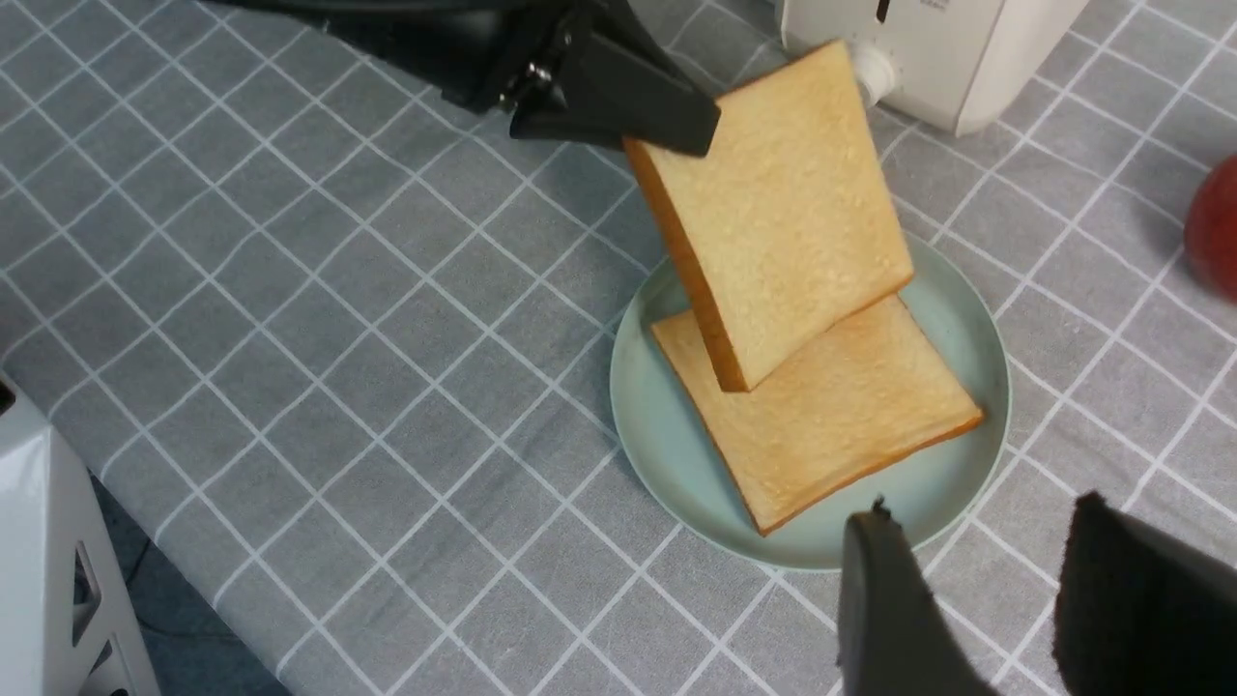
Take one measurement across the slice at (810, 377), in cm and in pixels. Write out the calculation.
True span ≈ 10.9 cm
Opposite edges: (708, 430), (915, 323)
Span in the image = √((915 − 708)² + (430 − 323)²) = 233 px
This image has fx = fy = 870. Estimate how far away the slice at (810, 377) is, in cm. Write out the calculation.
Distance = focal length × true span ÷ span in the image = 870 × 10.9 ÷ 233 = 40.7 cm
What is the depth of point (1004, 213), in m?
0.451
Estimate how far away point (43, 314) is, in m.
0.493
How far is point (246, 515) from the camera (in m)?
0.435
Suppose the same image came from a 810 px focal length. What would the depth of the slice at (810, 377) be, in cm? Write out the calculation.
Distance = focal length × true span ÷ span in the image = 810 × 10.9 ÷ 233 = 37.9 cm
